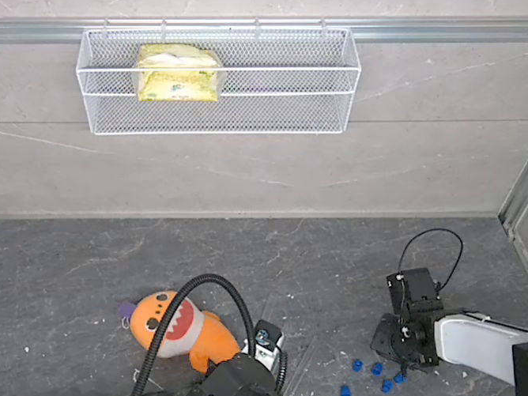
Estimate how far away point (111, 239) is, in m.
1.197
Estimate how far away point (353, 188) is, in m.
1.213
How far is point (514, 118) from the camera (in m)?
1.085
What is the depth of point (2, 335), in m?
1.051
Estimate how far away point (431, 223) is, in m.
1.237
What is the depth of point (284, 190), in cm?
122.7
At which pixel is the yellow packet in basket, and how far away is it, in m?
(191, 79), 0.880 m
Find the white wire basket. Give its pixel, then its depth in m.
(187, 81), 0.875 m
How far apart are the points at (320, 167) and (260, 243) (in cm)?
19.7
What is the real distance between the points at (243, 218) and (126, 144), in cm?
29.7
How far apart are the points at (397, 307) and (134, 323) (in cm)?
42.9
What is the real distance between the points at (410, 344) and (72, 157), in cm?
73.4
